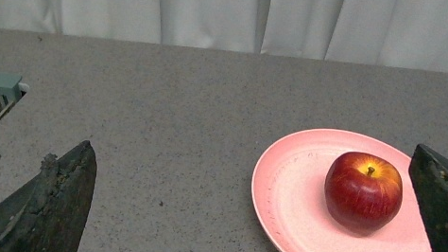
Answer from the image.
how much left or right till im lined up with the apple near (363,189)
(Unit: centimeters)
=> 13.9 centimeters to the right
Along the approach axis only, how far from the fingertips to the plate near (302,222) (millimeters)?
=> 205 millimeters
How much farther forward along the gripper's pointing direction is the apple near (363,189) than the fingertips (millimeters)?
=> 194 millimeters
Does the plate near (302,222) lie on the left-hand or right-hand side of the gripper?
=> right
